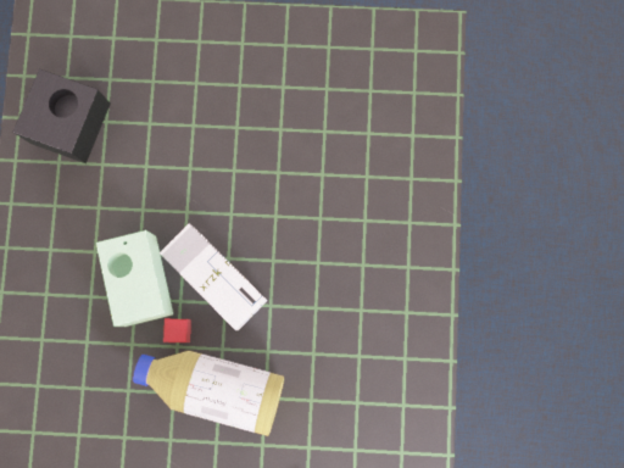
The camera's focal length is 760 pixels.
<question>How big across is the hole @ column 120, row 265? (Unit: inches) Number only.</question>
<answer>1.0</answer>
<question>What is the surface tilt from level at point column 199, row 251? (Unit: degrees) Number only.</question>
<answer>0</answer>
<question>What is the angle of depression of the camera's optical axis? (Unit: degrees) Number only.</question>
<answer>82</answer>
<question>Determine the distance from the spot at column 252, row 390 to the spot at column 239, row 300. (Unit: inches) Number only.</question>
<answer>3.8</answer>
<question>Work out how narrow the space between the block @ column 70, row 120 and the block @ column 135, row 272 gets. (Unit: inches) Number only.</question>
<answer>3.9</answer>
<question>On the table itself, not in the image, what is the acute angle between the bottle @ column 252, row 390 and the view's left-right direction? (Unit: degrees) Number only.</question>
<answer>15</answer>
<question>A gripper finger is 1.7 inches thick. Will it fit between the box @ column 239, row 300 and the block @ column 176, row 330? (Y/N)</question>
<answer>N.</answer>
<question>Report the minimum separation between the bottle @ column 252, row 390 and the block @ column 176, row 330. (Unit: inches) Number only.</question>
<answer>0.4</answer>
